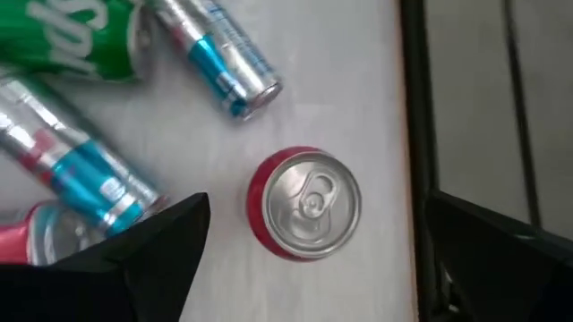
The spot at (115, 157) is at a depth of 203 mm.
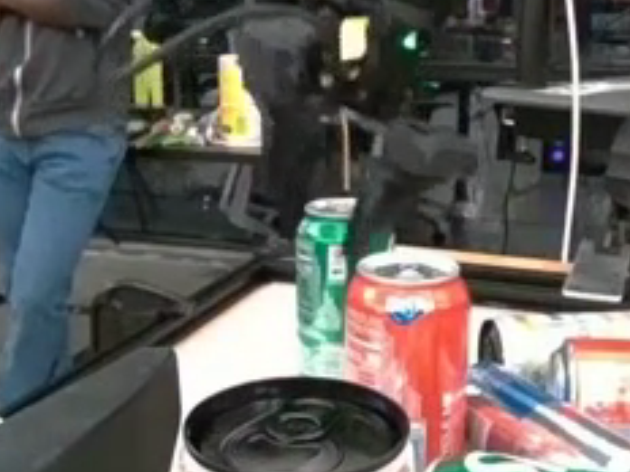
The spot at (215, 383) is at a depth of 614 mm.
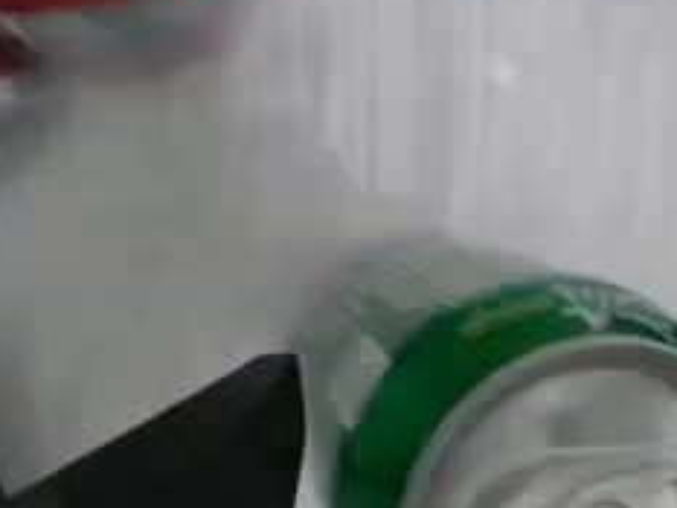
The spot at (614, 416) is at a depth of 124 mm.
